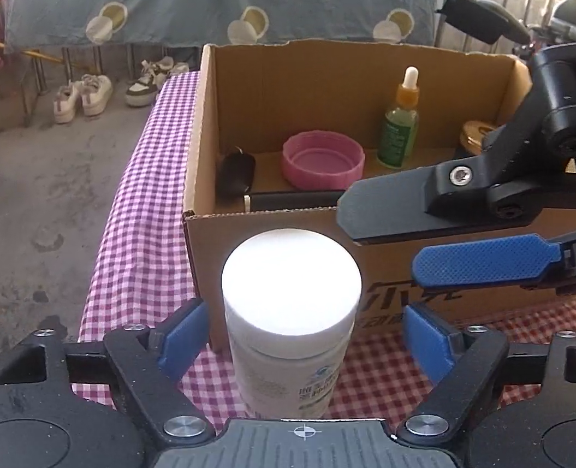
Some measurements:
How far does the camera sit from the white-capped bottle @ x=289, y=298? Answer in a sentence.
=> The range from the camera to the white-capped bottle @ x=289, y=298 is 5.5 inches.
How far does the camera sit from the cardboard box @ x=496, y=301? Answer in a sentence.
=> The range from the camera to the cardboard box @ x=496, y=301 is 9.2 inches.
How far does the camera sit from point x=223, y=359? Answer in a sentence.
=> The range from the camera to point x=223, y=359 is 8.9 inches.
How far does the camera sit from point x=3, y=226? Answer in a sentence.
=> The range from the camera to point x=3, y=226 is 35.0 inches.
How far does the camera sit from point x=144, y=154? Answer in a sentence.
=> The range from the camera to point x=144, y=154 is 14.3 inches.
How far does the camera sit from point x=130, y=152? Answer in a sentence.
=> The range from the camera to point x=130, y=152 is 45.5 inches.
